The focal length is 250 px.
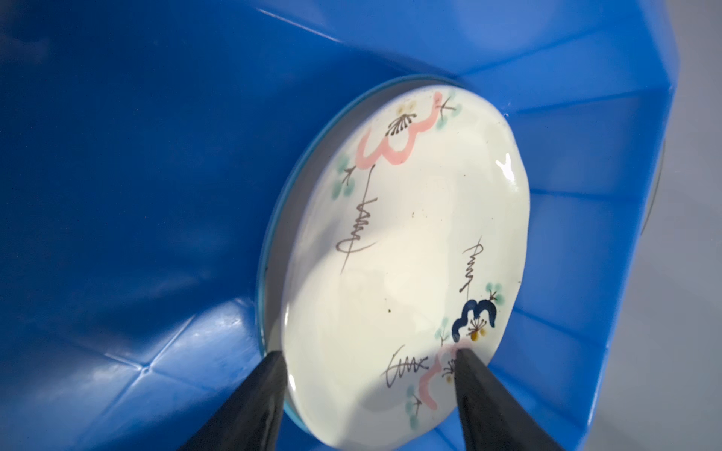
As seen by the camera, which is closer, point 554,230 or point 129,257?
point 129,257

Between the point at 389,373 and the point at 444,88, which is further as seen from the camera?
the point at 389,373

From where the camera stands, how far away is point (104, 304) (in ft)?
0.291

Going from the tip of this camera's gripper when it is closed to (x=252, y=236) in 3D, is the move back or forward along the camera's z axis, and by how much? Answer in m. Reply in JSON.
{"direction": "forward", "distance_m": 0.019}

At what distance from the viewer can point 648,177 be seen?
0.508 feet

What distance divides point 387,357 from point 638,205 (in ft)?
0.587

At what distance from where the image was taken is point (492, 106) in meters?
0.147

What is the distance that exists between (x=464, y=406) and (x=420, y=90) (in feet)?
0.386

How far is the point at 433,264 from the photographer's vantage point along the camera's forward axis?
165 millimetres

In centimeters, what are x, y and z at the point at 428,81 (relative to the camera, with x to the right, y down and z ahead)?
(3.0, -6.2, 11.9)

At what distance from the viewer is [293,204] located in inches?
3.82

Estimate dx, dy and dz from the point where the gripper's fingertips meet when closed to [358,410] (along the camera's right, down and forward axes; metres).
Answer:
(-0.003, 0.044, 0.041)

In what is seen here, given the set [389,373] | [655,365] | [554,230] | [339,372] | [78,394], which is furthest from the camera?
[655,365]

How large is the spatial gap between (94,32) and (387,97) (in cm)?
9.7

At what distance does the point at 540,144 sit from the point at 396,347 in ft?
0.580

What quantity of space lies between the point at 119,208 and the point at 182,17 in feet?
0.214

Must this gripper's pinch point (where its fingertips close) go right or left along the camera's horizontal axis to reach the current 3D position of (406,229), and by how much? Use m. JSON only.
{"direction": "right", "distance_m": 0.024}

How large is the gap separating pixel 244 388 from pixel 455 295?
14.9 centimetres

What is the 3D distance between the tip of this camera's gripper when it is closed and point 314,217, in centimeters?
5.6

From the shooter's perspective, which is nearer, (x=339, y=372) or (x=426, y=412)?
(x=339, y=372)

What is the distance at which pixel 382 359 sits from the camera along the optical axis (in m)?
0.150

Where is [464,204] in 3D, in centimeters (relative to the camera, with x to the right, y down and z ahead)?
(6.8, -1.1, 17.2)

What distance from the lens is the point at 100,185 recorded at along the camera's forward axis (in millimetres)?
83

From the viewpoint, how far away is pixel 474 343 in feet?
0.648

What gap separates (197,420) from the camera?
11.3 centimetres

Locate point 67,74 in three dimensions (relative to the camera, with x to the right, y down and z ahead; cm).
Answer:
(-8.9, -4.1, 7.5)

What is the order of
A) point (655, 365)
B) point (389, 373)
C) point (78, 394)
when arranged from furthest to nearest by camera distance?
point (655, 365) → point (389, 373) → point (78, 394)
